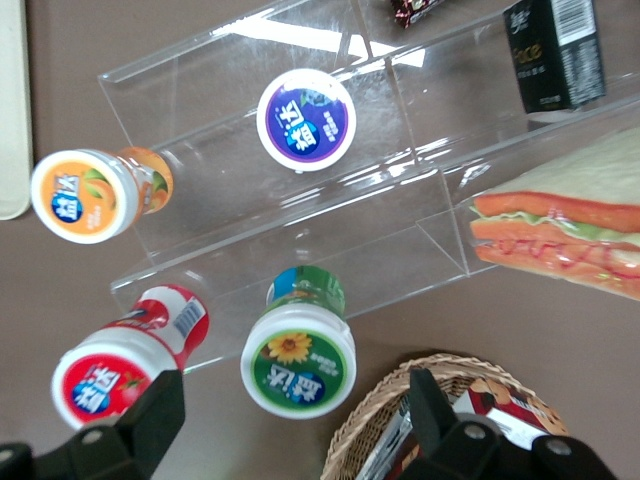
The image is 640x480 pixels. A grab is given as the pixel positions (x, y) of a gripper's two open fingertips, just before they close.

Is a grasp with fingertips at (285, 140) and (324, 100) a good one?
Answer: No

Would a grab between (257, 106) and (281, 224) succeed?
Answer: No

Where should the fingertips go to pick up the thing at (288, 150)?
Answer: [[266, 168], [353, 78]]

